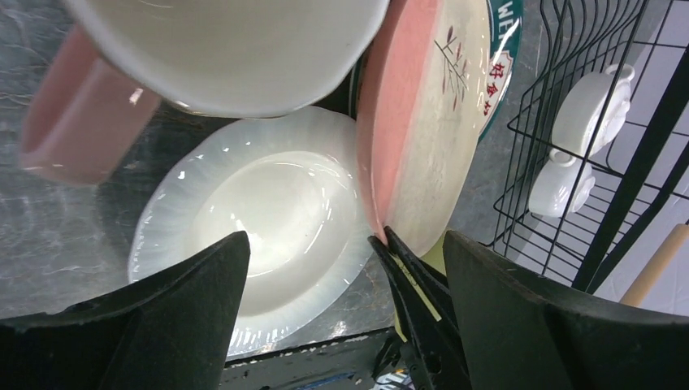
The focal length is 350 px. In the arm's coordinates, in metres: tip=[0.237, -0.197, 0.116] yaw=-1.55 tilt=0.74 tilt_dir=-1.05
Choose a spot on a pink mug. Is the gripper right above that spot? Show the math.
Pink mug: pixel (81, 122)
Going straight down, the gripper lands at: (246, 162)
Offset right in the picture: about -0.072 m
Offset up in the picture: about 0.067 m
Picture right, in the arm's axes = (cos(yaw), sin(yaw)) = (cos(-1.55), sin(-1.55)) = (0.021, -1.000)
Picture up, in the arm's axes = (-sin(yaw), cos(yaw)) = (1.000, 0.021)
Move = offset right * picture right + offset up * picture up = -0.072 * (0.021, -1.000) + 0.067 * (1.000, 0.021) = (0.065, 0.073) m
Goal = tip + move = (0.237, -0.197) + (0.065, 0.073) = (0.302, -0.124) m
Length of the move = sqrt(0.065^2 + 0.073^2) = 0.098 m
Lined up (within 0.02 m)? 0.098 >= 0.02, so no
